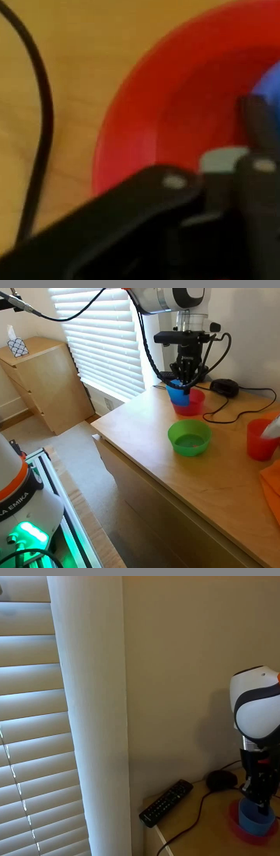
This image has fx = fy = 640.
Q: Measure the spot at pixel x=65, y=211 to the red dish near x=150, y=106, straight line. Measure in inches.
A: 2.7 inches
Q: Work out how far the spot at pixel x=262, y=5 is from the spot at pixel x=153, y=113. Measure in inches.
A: 2.1 inches
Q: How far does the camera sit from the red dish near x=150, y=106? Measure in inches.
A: 8.7 inches
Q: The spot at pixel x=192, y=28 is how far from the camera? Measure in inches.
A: 8.0 inches
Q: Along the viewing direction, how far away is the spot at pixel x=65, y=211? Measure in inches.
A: 10.3 inches
